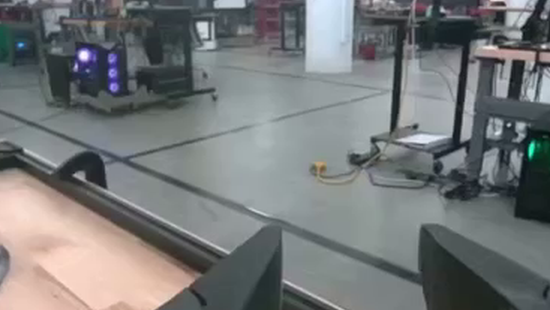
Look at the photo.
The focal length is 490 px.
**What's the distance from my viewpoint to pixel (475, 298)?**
75 mm

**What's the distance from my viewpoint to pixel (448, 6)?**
2940 mm

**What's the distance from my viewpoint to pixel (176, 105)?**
5015 mm

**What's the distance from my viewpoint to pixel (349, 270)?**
2089 mm

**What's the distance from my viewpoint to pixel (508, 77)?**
3030 mm

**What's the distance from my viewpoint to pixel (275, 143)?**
3811 mm

